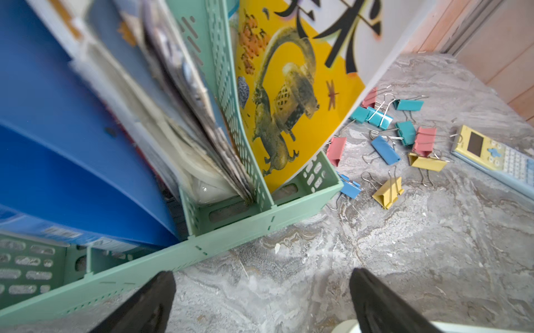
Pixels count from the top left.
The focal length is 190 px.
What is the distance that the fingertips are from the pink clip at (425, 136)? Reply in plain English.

Straight-line range from the fingertips to the pink clip at (425, 136): 380 mm.

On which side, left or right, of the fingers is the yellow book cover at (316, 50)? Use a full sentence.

To bring the tool in line with the yellow book cover at (316, 50), nudge it right.

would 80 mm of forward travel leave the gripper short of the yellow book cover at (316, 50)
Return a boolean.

true

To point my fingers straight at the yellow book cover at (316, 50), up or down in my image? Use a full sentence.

Going by the hand-eye camera, the hand must shift toward the yellow book cover at (316, 50) up.

